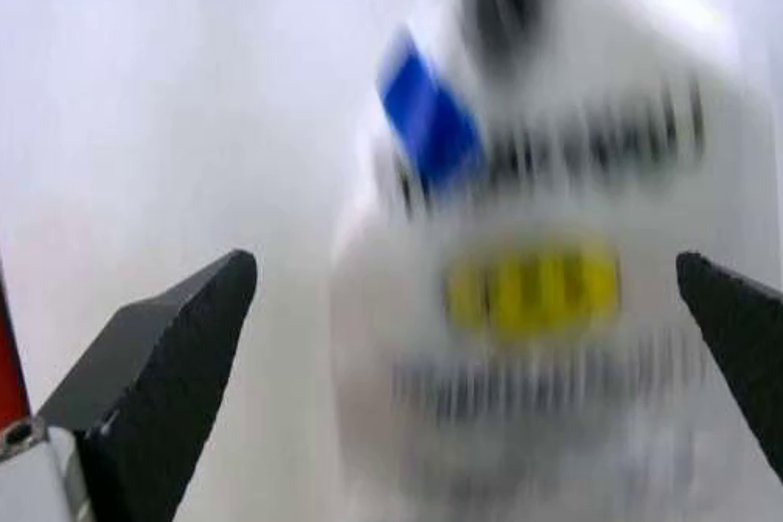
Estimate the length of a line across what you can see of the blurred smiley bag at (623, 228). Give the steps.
True size ≈ 32.0 cm
Opposite edges: (361, 170), (776, 263)
Apparent size = √((776 − 361)² + (263 − 170)²) = 425 px
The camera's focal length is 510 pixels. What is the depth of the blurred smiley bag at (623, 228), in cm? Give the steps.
Depth = focal length × true size / apparent size = 510 × 32.0 / 425 = 38.4 cm
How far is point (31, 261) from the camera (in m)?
0.724
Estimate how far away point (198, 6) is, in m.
0.532
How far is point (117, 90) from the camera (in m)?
0.599
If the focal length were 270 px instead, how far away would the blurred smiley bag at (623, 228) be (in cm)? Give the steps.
Depth = focal length × true size / apparent size = 270 × 32.0 / 425 = 20.3 cm
